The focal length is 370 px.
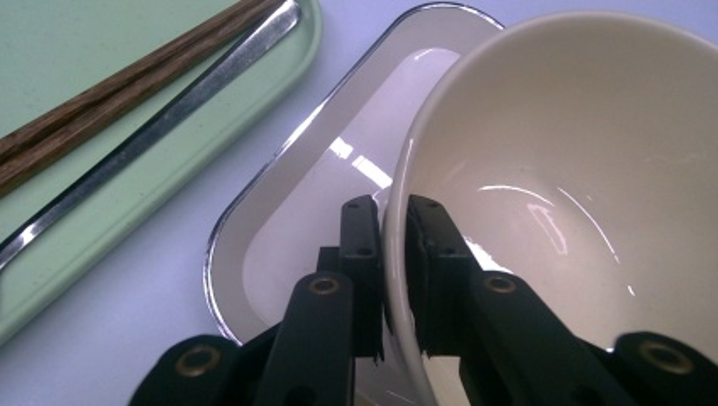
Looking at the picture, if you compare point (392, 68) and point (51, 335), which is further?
point (392, 68)

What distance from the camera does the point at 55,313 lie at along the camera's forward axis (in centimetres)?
11.1

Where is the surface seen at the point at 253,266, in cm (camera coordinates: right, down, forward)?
(-3.5, 2.1, 12.4)

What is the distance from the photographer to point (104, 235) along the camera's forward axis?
0.381 ft

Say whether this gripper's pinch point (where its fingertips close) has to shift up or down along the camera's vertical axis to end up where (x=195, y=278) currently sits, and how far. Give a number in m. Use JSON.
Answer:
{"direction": "down", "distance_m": 0.018}

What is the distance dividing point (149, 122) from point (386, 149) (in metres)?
0.085

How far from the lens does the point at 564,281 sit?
0.137 metres

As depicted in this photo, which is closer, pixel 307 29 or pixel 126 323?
pixel 126 323

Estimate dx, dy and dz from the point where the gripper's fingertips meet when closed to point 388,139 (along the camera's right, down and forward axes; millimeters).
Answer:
(3, -31, 32)

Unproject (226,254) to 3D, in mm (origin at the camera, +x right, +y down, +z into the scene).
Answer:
(-45, 17, 124)

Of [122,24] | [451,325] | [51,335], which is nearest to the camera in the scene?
[451,325]

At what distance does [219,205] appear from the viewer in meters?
0.128

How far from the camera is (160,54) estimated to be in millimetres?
130

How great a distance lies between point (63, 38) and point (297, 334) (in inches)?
5.63

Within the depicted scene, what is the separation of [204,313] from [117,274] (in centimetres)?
3.0

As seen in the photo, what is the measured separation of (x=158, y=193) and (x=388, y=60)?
0.336ft

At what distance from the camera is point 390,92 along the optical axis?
0.149m

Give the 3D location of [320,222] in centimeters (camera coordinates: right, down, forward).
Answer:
(-1.3, 0.7, 13.1)

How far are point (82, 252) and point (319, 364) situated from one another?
10.3 centimetres

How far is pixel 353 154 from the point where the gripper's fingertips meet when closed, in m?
0.038

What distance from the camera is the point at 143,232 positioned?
12.2 cm

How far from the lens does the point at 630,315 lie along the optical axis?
133 mm

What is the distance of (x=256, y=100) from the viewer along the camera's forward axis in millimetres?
137

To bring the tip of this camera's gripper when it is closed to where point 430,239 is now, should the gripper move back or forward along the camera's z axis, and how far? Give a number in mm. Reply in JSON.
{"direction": "back", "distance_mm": 34}

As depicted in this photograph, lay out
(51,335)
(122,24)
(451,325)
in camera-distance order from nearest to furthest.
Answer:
(451,325)
(51,335)
(122,24)

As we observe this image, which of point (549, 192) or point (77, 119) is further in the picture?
point (549, 192)

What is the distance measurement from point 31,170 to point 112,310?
2.03 inches
